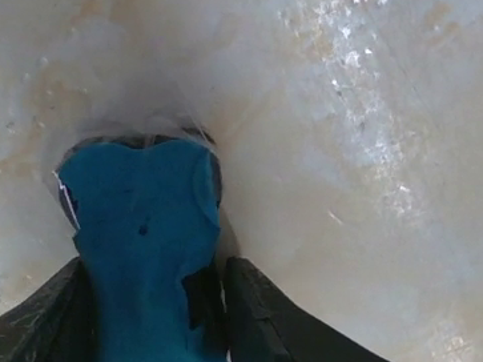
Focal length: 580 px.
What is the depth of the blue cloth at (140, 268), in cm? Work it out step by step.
Actual span ≈ 2.8 cm
Edge pixels: (90, 275), (211, 260)
Apparent span = √((211 - 90)² + (275 - 260)²) = 122 px
Depth = focal length × actual span / apparent span = 580 × 2.8 / 122 = 13.3 cm
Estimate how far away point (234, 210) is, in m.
0.147
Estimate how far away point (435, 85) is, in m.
0.136
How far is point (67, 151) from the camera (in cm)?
14.2
